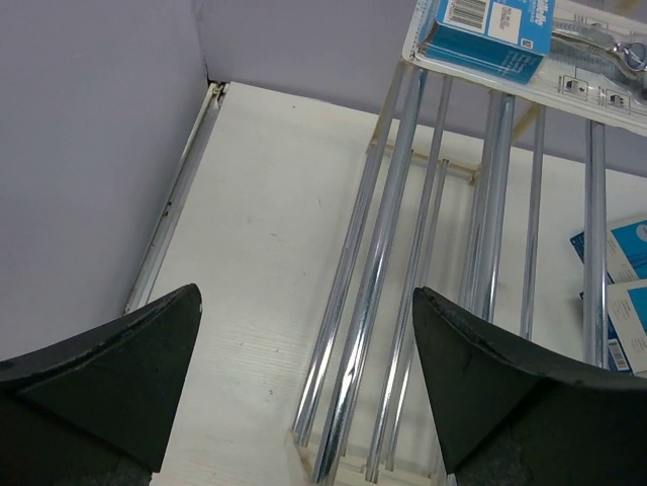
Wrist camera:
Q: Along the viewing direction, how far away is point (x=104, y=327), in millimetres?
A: It's roughly 100 millimetres from the lens.
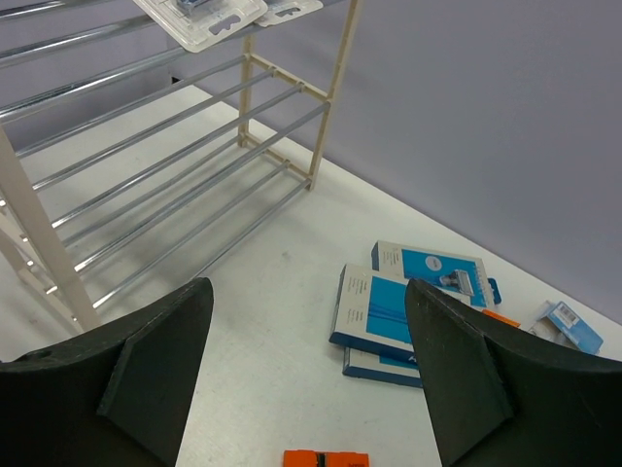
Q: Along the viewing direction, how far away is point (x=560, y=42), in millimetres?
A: It's roughly 480 millimetres from the lens.
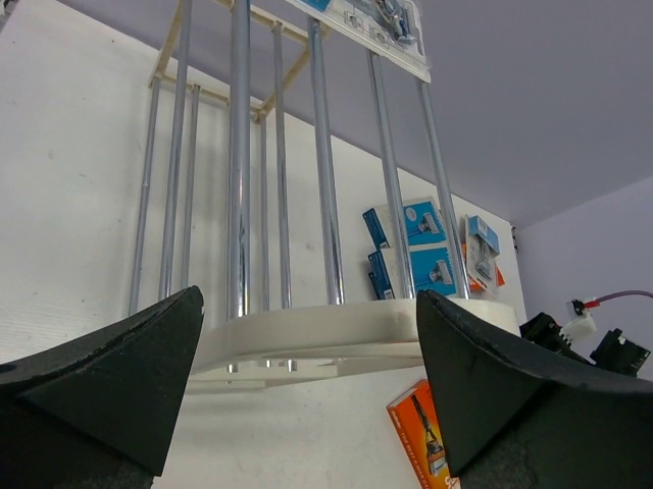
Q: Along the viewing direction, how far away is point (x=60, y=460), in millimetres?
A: It's roughly 70 millimetres from the lens.
